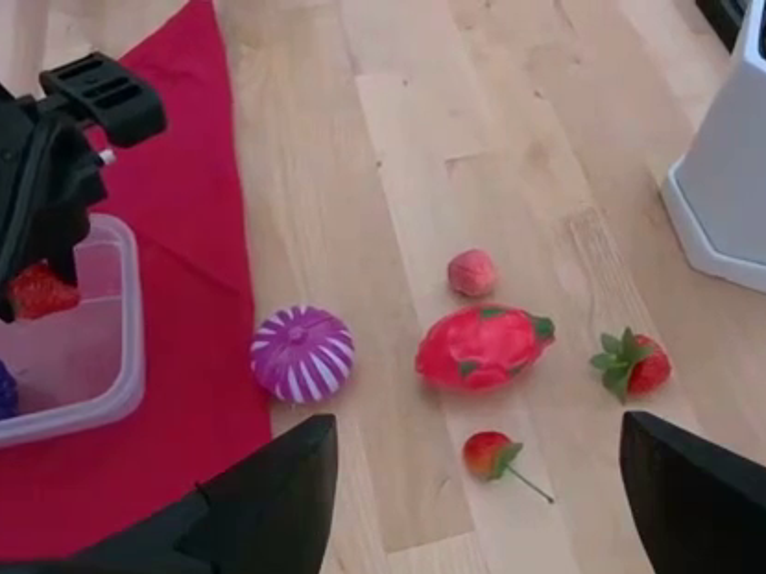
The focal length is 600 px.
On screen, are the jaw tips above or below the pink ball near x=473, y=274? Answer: Below
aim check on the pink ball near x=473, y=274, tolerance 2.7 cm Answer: Nope
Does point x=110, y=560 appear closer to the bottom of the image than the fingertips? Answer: Yep
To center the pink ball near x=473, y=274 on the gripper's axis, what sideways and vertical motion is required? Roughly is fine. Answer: Right 2 cm; down 4 cm
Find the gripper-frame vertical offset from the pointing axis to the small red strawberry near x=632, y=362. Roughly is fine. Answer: Down 7 cm
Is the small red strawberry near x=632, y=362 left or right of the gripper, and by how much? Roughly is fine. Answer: Right 10 cm
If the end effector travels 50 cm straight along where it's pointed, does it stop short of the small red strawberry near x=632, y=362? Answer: Nope
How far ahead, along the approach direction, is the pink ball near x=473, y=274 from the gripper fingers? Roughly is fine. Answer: 25 cm
